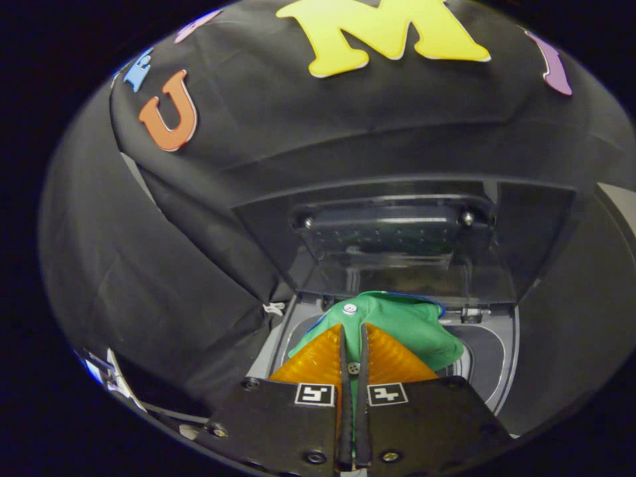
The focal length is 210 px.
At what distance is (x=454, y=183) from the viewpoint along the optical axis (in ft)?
0.42

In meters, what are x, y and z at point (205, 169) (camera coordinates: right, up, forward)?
(-0.375, 0.249, 0.581)

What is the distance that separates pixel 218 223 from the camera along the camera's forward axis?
0.81 metres

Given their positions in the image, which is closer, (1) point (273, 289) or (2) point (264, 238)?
(2) point (264, 238)

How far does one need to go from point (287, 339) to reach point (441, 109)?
0.58 metres

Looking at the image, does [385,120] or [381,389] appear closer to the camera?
[381,389]

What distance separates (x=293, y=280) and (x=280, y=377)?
0.25 meters

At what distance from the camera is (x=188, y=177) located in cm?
61.9

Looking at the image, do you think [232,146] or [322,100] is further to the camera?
[232,146]

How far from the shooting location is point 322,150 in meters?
0.47

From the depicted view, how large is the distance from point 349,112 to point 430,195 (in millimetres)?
349

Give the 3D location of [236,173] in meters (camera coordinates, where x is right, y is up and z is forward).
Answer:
(-0.250, 0.217, 0.580)

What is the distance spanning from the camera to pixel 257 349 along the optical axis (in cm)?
113.6

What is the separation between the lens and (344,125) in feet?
1.31

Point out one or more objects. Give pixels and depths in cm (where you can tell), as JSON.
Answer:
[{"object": "green garment", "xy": [410, 324]}, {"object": "lid", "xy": [390, 232], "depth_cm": 17.9}, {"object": "washing machine", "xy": [489, 358], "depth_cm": 16.5}, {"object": "small pale button", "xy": [350, 308]}]

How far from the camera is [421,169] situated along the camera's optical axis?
443 mm

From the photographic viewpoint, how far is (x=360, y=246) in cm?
21.1

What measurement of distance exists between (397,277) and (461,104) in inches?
16.67
